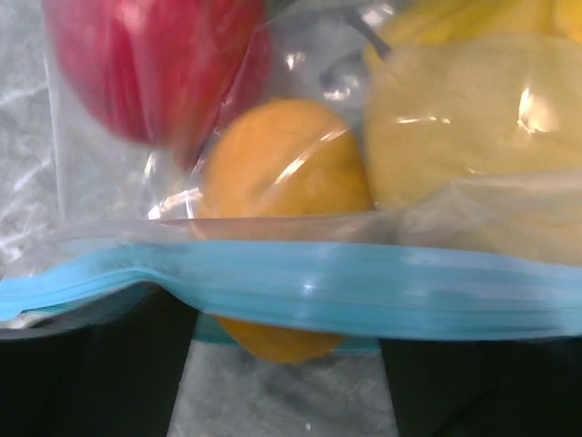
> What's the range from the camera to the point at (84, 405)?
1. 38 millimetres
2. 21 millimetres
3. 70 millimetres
3
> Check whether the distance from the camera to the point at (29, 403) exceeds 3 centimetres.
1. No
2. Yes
2
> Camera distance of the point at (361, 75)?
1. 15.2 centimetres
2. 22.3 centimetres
1
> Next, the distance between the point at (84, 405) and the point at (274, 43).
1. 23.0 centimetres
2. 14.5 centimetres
2
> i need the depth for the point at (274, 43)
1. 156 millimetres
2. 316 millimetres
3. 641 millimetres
1
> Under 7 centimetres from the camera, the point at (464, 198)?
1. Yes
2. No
2
